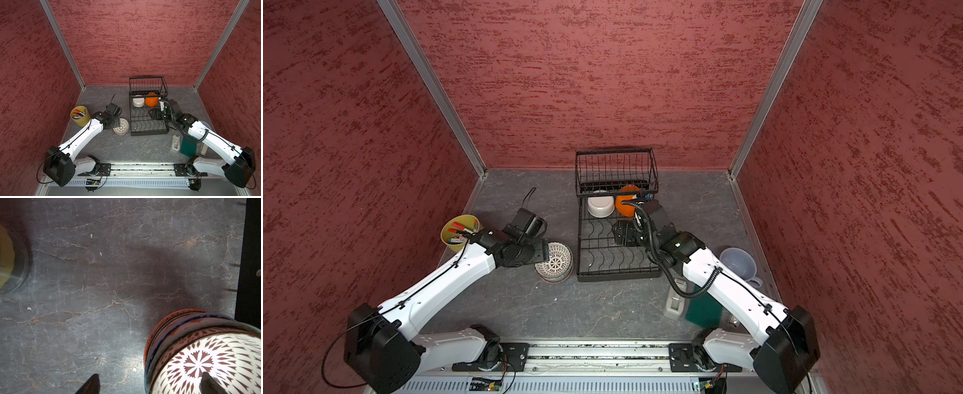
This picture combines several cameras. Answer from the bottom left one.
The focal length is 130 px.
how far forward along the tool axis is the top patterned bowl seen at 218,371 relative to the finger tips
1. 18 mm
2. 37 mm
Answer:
2
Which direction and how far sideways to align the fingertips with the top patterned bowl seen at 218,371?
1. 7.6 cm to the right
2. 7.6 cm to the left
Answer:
1
